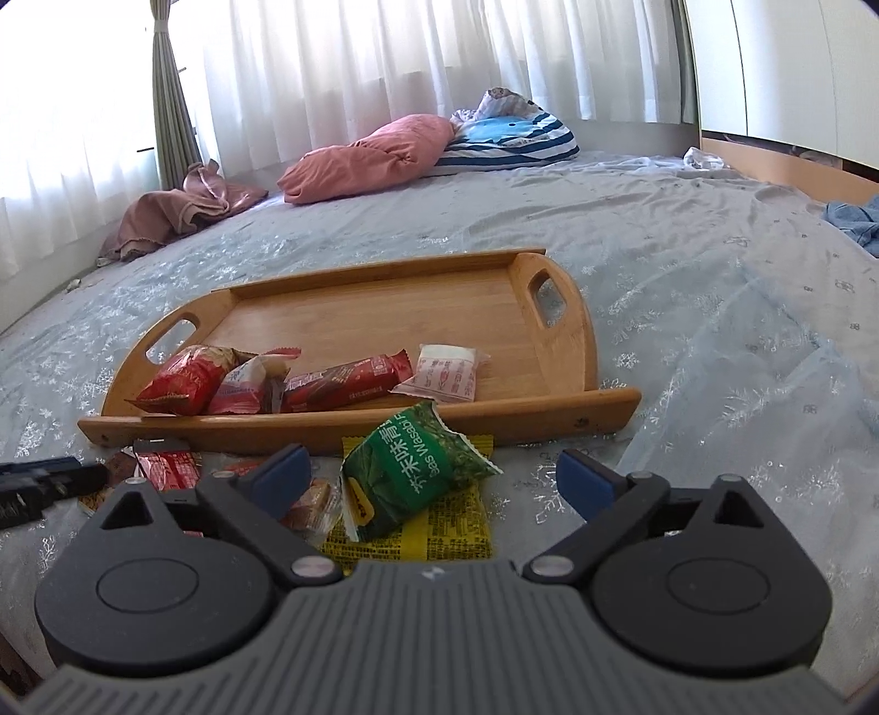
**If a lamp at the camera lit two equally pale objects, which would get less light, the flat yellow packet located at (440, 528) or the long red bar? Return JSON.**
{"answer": "the long red bar"}

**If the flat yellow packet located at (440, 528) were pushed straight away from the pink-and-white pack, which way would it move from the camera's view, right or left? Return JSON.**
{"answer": "right"}

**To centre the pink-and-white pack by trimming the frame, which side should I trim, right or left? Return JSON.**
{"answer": "right"}

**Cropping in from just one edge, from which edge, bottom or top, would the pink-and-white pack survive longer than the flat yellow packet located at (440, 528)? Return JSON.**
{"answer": "bottom"}

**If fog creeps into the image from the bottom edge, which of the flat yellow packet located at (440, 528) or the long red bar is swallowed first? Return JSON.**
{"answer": "the flat yellow packet"}

